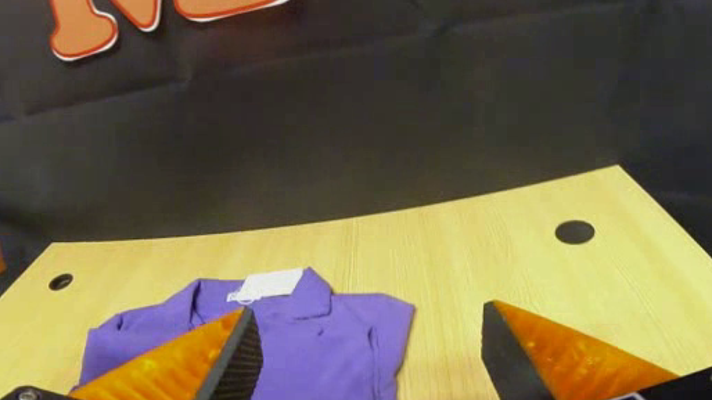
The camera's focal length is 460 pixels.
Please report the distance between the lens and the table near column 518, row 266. Looks like 52.0 cm.
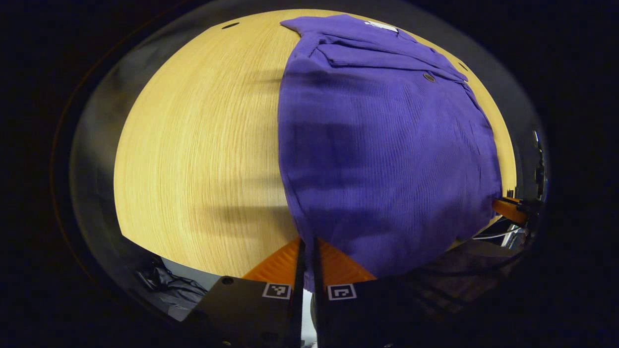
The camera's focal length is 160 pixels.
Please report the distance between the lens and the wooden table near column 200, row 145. Looks like 14.1 cm.
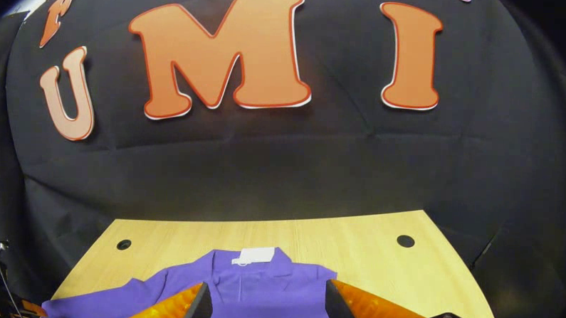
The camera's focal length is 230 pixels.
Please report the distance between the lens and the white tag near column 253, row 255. Looks like 49.5 cm.
